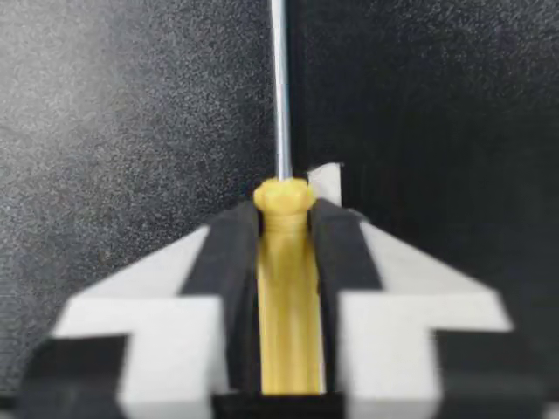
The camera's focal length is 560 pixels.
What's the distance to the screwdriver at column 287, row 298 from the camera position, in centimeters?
12.7 cm

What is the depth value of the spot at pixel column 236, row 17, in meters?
0.158 m

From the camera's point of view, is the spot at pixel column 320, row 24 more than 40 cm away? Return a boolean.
False

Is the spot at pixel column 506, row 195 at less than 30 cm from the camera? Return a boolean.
True

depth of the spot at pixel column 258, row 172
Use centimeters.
16.7 cm

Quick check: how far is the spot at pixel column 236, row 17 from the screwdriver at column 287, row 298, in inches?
3.3 in

